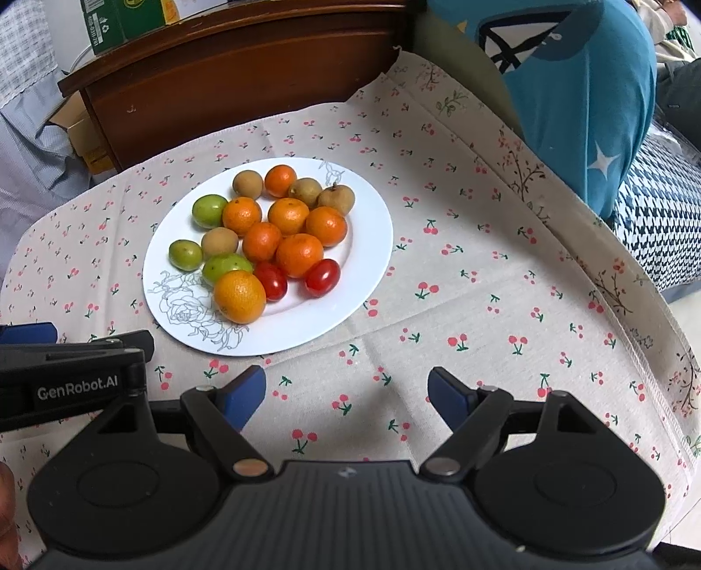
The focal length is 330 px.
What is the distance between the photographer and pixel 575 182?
0.582ft

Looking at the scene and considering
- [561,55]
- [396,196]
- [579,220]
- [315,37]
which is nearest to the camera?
[561,55]

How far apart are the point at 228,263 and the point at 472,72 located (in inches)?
10.83

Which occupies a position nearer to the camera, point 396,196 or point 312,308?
point 312,308

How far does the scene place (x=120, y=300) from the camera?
0.232 m

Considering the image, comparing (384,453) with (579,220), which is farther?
(579,220)

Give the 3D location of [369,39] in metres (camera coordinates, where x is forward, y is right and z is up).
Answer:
(0.323, 0.030, 0.325)

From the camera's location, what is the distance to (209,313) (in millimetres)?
214

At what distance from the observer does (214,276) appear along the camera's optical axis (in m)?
0.211

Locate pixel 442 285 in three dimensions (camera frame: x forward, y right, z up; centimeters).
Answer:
(22.6, 6.8, 0.7)

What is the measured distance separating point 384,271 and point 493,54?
21.0 cm

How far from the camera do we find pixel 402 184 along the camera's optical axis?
29.7cm

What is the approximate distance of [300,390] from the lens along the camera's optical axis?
189 millimetres

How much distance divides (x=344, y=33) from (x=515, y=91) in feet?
0.810

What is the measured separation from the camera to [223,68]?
1.043 feet

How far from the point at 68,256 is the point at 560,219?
18.86 inches

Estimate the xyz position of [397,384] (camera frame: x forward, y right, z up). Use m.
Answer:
(0.190, 0.030, -0.054)

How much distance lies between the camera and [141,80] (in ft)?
0.961

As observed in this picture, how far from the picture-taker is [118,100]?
0.301 meters

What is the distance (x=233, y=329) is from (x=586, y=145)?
26.4cm

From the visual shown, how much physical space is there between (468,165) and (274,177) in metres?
0.178

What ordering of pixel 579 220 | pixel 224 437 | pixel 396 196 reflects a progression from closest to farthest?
pixel 224 437, pixel 579 220, pixel 396 196

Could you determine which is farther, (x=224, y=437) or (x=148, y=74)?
(x=148, y=74)
